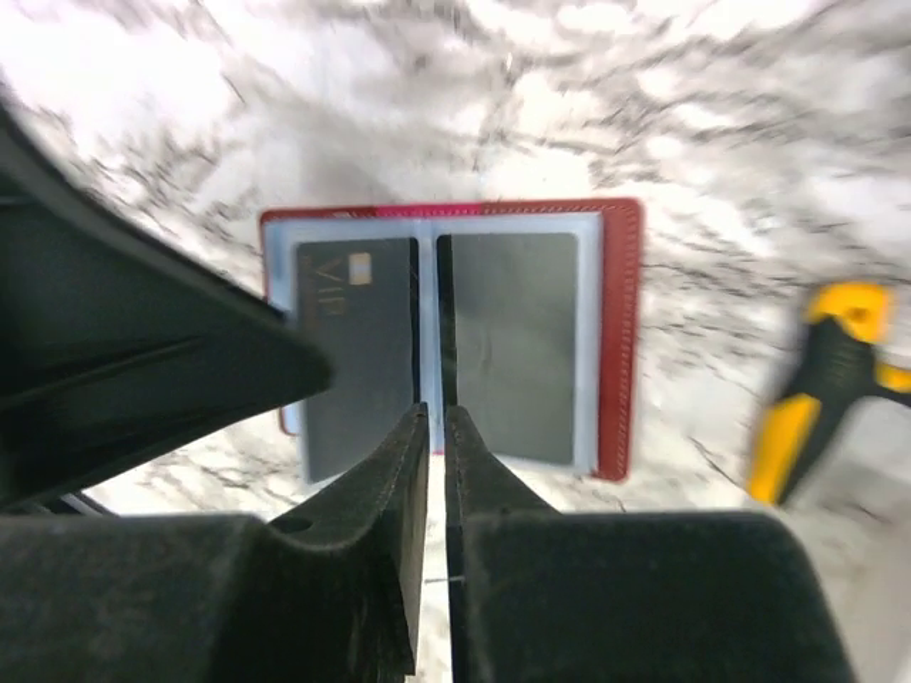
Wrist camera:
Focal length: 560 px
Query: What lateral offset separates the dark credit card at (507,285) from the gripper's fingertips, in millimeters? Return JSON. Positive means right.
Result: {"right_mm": 24}
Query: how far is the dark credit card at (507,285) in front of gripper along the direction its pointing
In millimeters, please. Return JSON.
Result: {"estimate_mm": 73}
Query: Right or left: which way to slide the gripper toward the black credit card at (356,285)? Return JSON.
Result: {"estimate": "left"}
